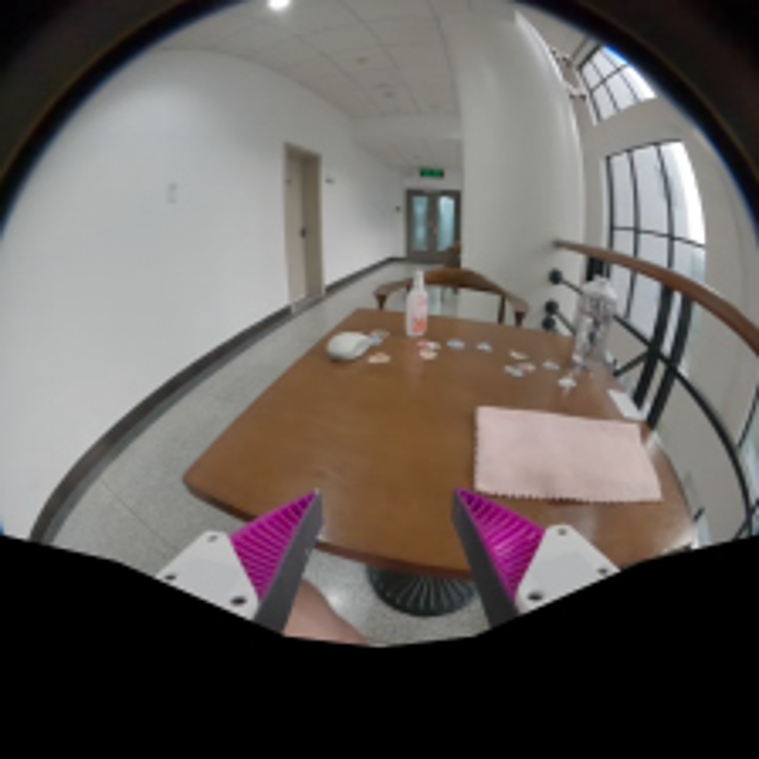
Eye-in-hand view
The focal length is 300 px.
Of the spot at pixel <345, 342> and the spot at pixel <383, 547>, the spot at pixel <345, 342> is higher.
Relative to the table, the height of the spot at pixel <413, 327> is 2.6 centimetres.
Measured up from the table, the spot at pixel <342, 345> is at 3.1 centimetres.
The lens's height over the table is 25.5 centimetres.
